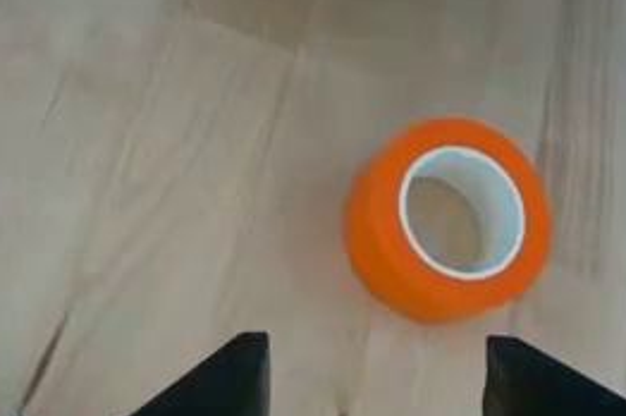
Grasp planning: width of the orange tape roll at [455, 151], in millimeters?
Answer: 65 millimeters or so.
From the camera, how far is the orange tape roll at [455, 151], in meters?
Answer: Approximately 0.242 meters.
